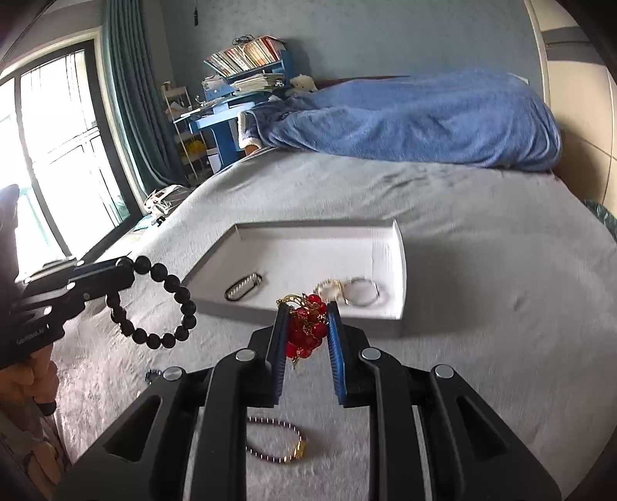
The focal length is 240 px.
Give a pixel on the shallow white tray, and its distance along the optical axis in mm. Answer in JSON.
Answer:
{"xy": [399, 269], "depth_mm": 283}

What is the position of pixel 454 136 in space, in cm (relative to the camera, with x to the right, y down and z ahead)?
(53.0, -41.6, 65.1)

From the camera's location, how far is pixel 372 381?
0.070 m

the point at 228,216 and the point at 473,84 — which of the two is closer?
the point at 228,216

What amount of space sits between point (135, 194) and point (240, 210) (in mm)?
1814

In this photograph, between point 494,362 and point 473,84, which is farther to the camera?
point 473,84

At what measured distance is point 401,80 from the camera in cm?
85.2

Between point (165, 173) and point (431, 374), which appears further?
point (165, 173)

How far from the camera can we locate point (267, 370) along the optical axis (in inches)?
2.99

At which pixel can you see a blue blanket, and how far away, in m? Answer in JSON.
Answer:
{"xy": [416, 119], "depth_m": 0.711}

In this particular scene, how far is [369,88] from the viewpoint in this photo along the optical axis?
0.902m

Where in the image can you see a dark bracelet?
(244, 287)

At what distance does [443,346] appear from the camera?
0.677ft

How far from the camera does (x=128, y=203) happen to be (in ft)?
5.595

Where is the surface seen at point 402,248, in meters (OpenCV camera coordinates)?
(0.127, -0.006, 0.295)

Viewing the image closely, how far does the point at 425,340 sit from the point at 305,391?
0.444ft

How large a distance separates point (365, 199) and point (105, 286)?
488 millimetres

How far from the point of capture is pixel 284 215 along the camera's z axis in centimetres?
51.1

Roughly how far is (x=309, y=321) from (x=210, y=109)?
5.819 ft

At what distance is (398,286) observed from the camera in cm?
26.8
